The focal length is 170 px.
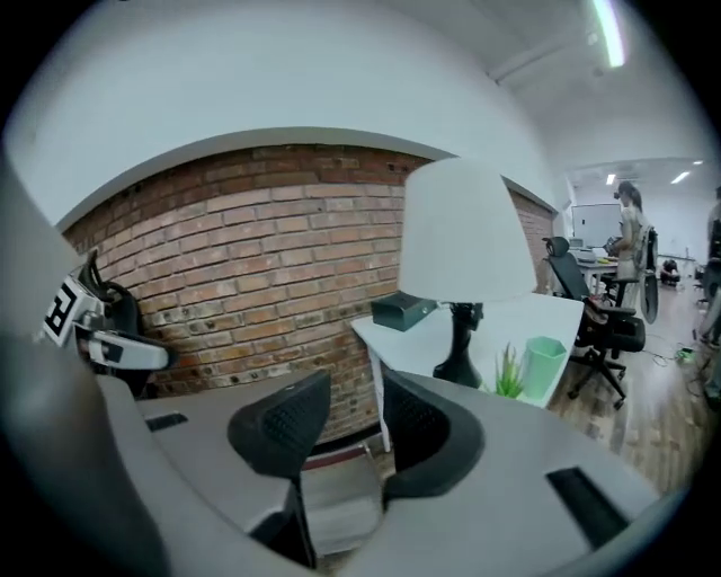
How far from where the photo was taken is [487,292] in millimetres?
161

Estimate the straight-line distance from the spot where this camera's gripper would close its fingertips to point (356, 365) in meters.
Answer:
0.693

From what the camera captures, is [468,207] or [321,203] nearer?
[468,207]

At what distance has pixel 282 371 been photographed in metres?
0.617

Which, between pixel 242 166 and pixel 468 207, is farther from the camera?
pixel 242 166

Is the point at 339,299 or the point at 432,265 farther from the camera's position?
the point at 339,299

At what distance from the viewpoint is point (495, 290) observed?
0.516 feet

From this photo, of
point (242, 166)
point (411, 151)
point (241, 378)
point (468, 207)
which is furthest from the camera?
point (411, 151)

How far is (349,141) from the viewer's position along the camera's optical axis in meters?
0.527

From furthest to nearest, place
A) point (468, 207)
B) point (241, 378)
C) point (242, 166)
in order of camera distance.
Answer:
point (241, 378)
point (242, 166)
point (468, 207)

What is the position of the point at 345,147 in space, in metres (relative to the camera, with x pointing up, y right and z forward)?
(0.577, -0.051, 0.588)

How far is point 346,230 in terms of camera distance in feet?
2.101

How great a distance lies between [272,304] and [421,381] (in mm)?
603

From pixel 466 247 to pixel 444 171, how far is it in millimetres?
99

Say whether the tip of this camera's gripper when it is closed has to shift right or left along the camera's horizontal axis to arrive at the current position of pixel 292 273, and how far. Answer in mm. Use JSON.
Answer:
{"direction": "left", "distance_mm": 228}

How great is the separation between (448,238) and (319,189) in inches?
22.18

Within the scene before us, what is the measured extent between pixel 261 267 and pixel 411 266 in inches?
20.62

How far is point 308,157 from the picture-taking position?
0.548m

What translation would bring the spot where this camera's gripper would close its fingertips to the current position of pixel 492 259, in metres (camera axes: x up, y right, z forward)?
(0.083, 0.157, 0.053)

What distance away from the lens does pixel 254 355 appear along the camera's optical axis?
57.3cm

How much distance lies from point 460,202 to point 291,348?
679 millimetres

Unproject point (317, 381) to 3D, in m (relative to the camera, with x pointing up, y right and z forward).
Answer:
(-0.056, -0.024, 0.093)

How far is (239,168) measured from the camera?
46.9cm

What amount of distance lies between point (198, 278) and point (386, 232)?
0.749 meters

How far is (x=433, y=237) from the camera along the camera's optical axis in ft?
0.652

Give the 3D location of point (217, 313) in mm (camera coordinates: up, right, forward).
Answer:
(-96, -503, 512)

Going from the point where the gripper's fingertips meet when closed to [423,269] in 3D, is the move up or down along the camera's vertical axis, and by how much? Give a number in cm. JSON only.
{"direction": "up", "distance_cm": 7.5}
